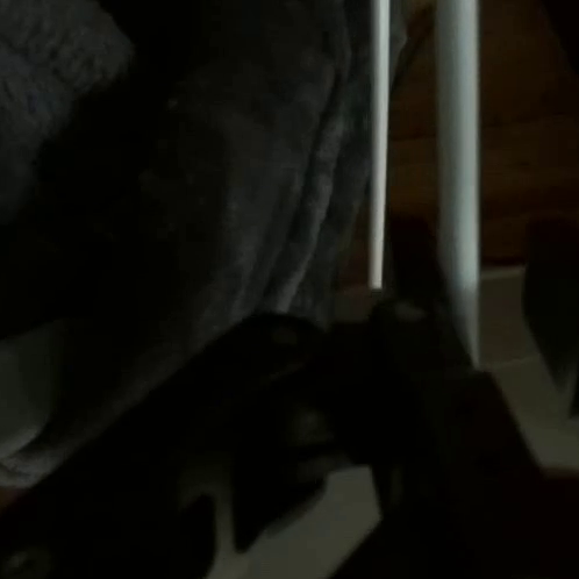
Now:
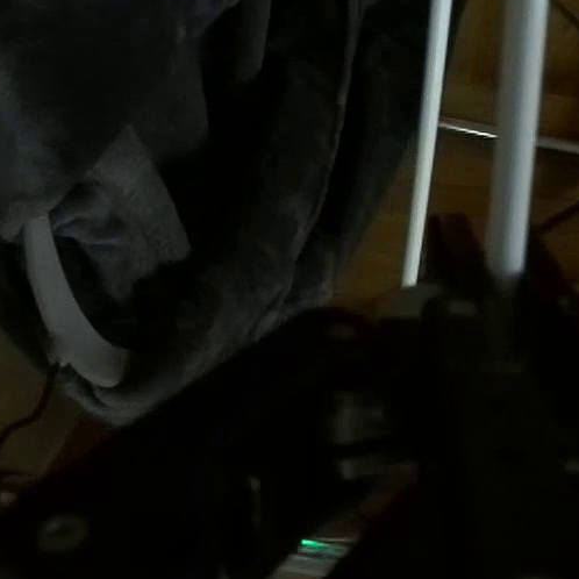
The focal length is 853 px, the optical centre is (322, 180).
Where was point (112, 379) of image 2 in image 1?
[27, 437]
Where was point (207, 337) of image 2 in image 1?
[221, 239]
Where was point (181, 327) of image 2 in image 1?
[157, 237]
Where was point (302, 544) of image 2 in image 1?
on the gripper
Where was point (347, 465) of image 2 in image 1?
on the gripper
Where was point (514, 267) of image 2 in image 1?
on the gripper
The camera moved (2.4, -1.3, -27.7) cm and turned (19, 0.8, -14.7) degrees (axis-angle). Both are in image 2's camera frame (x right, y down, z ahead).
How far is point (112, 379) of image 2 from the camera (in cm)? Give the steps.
Match in image 1: (27, 437)
Lens distortion: small
With the camera's turn undone = (27, 437) rotated by (-19, -0.8, 14.7) degrees = (-140, 686)
Parallax in y = 686 − 379 = 307 px
Pixels from centre = 686 − 180 = 506 px
Depth = (focal length × move down − pixels from centre × move ahead) ÷ parallax = (853 × (-1.3) − 506 × (-27.7)) ÷ 307 = (-1108.9 − (-14016.2)) ÷ 307 = 12907.3 ÷ 307 = 42.0 cm
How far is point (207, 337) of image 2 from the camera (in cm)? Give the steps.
Match in image 1: (221, 239)
Lens distortion: small
With the camera's turn undone = (221, 239) rotated by (-19, -0.8, 14.7) degrees = (150, 505)
Parallax in y = 505 − 337 = 168 px
Pixels from centre = 505 − 180 = 325 px
Depth = (focal length × move down − pixels from centre × move ahead) ÷ parallax = (853 × (-1.3) − 325 × (-27.7)) ÷ 168 = (-1108.9 − (-9002.5)) ÷ 168 = 7893.6 ÷ 168 = 47.0 cm
